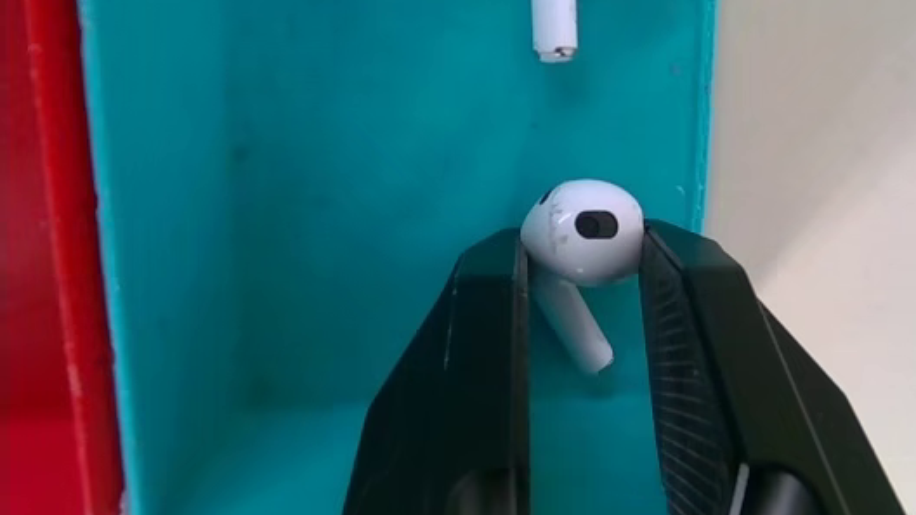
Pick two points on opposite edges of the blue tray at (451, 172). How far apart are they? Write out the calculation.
Physical size: about 8.5 cm
Edge pixels: (96, 172), (706, 172)
Size in pixels = 706 - 96 = 610 px
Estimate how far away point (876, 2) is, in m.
0.113
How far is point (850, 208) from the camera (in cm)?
12.0
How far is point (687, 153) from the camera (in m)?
0.113
